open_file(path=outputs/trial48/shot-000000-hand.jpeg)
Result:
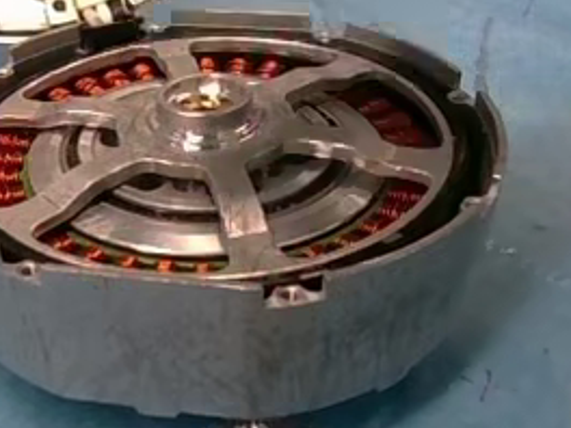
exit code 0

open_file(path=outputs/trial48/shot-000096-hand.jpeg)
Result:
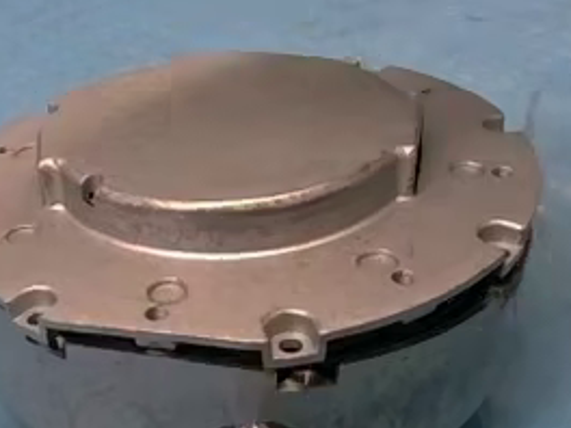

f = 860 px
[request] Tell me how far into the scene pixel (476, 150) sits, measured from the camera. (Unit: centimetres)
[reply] 13.6 cm.
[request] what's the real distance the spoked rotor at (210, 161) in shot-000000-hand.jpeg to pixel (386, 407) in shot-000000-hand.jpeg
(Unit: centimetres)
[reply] 4.8 cm.
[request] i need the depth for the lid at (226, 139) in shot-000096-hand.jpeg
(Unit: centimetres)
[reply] 12.8 cm.
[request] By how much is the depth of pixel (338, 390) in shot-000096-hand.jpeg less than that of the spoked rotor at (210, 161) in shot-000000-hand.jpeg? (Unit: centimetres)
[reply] 3.2 cm.
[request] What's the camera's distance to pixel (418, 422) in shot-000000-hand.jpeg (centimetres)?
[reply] 13.4 cm.
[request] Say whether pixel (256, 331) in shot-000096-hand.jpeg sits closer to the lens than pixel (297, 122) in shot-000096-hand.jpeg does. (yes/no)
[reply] Yes.
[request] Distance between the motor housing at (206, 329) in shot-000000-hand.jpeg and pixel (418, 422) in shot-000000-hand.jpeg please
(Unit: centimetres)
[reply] 4.2 cm.
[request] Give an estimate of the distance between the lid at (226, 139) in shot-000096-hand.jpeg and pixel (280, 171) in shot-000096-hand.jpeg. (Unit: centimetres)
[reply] 1.3 cm.
